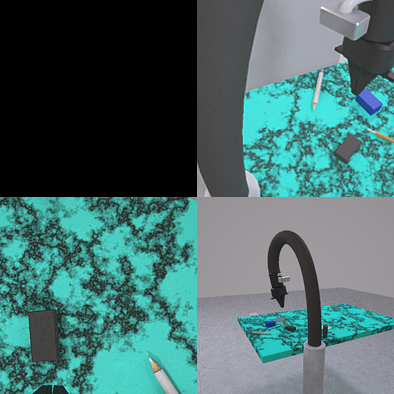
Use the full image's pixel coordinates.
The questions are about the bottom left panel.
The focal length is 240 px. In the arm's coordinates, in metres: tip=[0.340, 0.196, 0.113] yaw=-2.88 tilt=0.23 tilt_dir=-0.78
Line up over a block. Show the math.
Block: at (44, 335)
Going straight down, the gripper lands at: (76, 360)
Offset right in the picture ≈ -0.030 m
Offset up in the picture ≈ 0.026 m
Picture right, in the arm's axes = (cos(yaw), sin(yaw)) = (cos(-2.88), sin(-2.88)) = (-0.966, -0.259)
Picture up, in the arm's axes = (-sin(yaw), cos(yaw)) = (0.259, -0.966)
Move = offset right * picture right + offset up * picture up = -0.030 * (-0.966, -0.259) + 0.026 * (0.259, -0.966) = (0.036, -0.017) m
Goal = tip + move = (0.340, 0.196) + (0.036, -0.017) = (0.376, 0.179) m
Distance to move = sqrt(0.036^2 + (-0.017)^2) = 0.040 m
Lined up before moving (within 0.02 m)? 0.040 >= 0.02, so no
